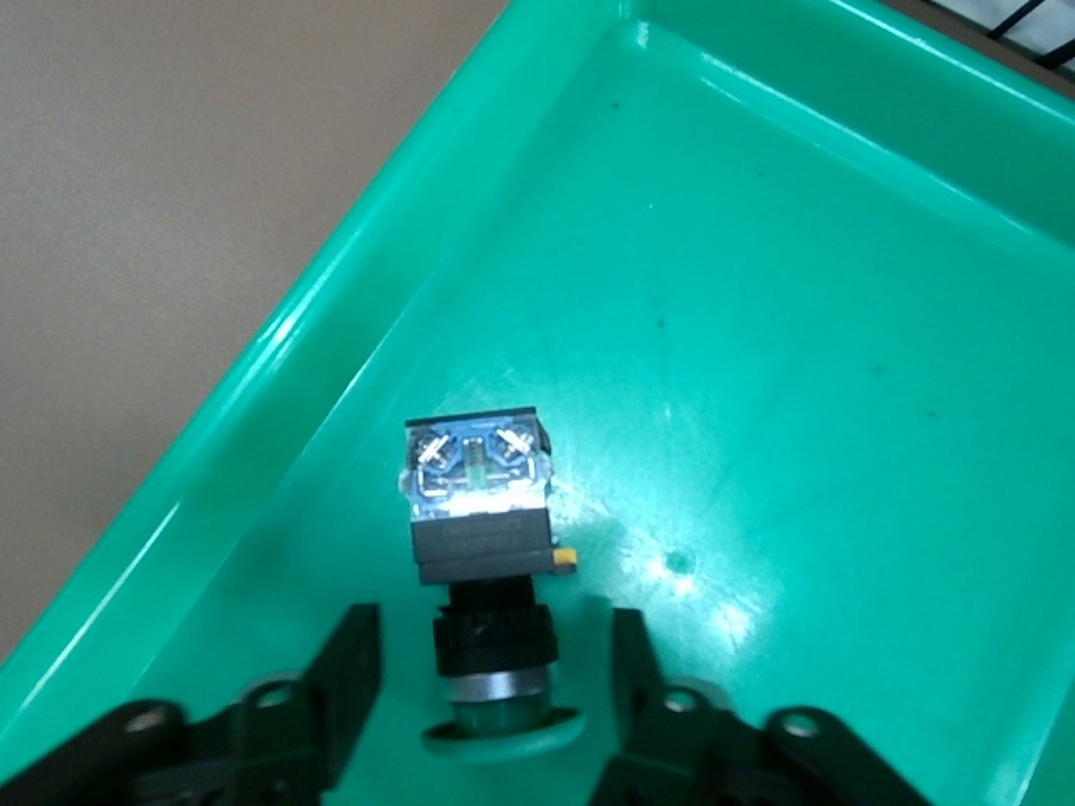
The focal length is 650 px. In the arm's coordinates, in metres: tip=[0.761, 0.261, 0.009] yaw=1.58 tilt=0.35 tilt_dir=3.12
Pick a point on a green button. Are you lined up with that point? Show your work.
Green button: pixel (477, 553)
Spot straight below the gripper: (498, 642)
Gap right in the picture ≈ -0.004 m
Gap up in the picture ≈ 0.022 m
Picture right, in the arm's axes = (cos(yaw), sin(yaw)) = (cos(1.58), sin(1.58)) = (-0.009, 1.000)
Picture up, in the arm's axes = (-sin(yaw), cos(yaw)) = (-1.000, -0.009)
Move = gap right × picture right + gap up × picture up = -0.004 × (-0.009, 1.000) + 0.022 × (-1.000, -0.009) = (-0.022, -0.004) m
Goal = tip + move = (0.761, 0.261) + (-0.022, -0.004) = (0.739, 0.257) m
Length of the move = √((-0.022)² + (-0.004)²) = 0.022 m
Lined up (within 0.02 m)? 0.022 ≥ 0.02, so no
